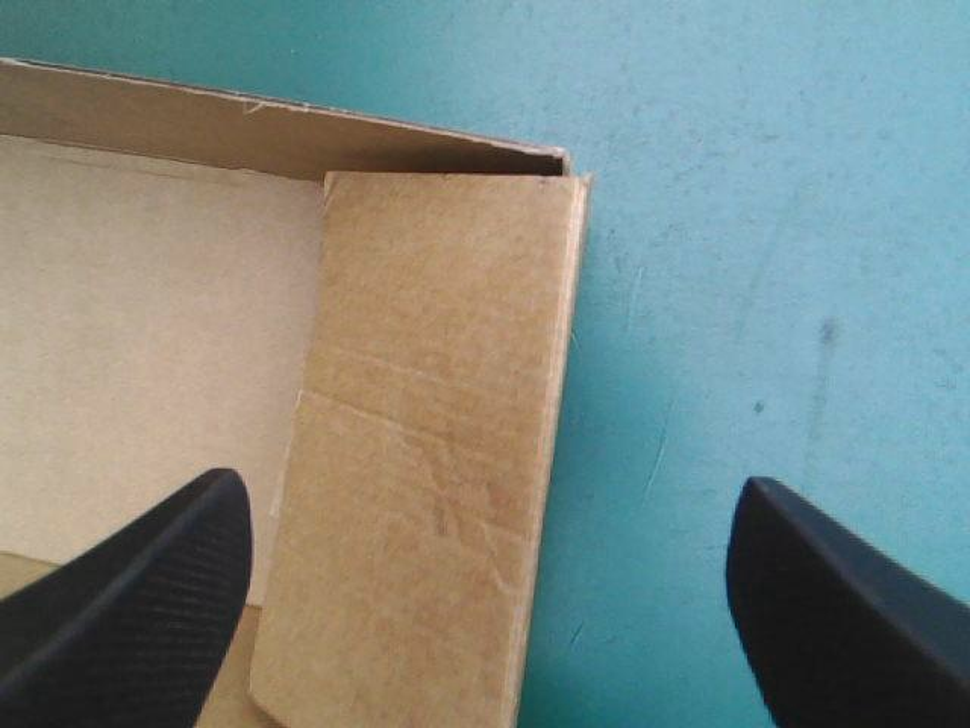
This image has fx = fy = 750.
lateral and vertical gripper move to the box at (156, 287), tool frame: Left by 0.137 meters, then down by 0.021 meters
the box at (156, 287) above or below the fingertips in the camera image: Above
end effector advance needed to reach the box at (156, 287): 0.195 meters
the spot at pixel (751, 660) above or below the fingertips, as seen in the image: Below
